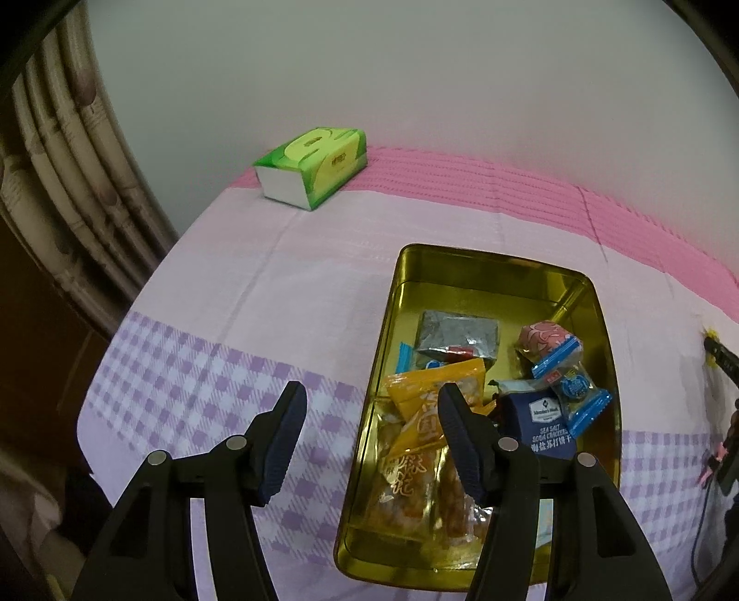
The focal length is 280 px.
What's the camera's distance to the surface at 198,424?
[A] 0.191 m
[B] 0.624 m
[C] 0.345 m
A
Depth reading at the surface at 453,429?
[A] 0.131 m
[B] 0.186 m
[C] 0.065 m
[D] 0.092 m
D
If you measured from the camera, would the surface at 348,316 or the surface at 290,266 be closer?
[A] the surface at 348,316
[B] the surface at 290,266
A
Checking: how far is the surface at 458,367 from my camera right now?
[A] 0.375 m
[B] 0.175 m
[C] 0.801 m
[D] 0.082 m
B
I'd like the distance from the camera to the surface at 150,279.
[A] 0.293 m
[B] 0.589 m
A
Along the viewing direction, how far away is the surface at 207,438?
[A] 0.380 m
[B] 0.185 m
B
